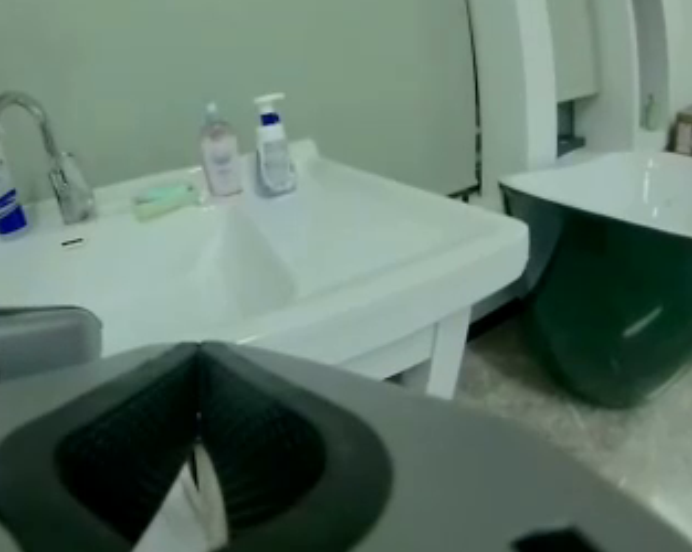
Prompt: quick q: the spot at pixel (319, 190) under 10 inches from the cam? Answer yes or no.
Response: No.

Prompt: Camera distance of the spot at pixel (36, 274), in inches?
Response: 15.1 inches.

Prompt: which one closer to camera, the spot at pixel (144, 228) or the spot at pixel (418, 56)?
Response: The spot at pixel (144, 228).

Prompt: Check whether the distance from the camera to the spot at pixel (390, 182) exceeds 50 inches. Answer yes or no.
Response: No.

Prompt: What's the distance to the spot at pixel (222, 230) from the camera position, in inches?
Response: 20.9 inches.

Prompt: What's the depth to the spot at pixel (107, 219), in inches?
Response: 18.5 inches.

